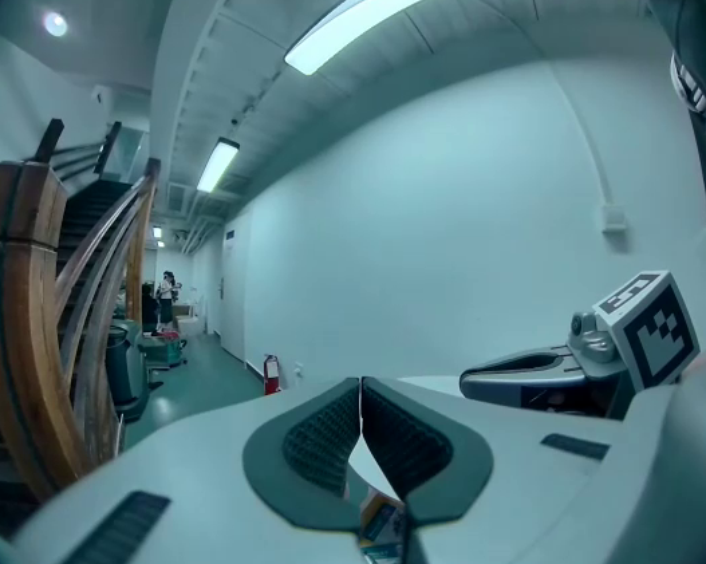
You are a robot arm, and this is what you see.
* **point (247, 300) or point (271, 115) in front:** Point (271, 115)
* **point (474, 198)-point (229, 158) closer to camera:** Point (474, 198)
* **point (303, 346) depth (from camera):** 1.6 m
